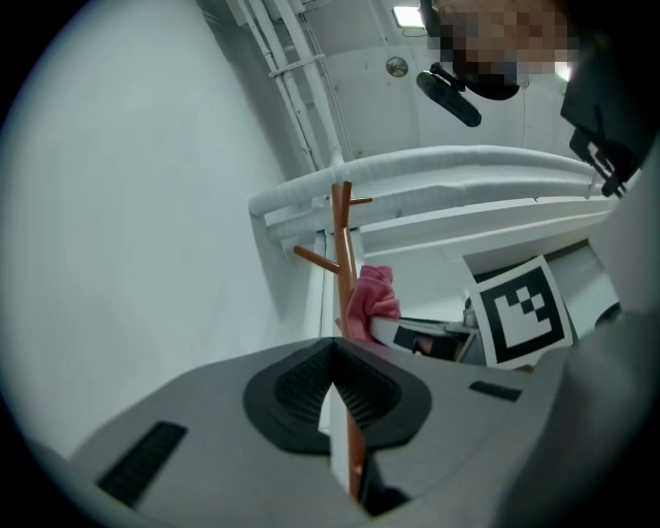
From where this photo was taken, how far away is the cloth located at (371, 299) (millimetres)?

~182 mm

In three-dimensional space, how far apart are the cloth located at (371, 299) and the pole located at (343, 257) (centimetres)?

~9.2 cm

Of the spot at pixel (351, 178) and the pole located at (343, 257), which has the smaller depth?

The pole located at (343, 257)

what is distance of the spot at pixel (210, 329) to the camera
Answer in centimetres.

~43.3 cm

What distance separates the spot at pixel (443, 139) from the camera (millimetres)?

~1153 mm

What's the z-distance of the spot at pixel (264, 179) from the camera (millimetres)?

~868 mm

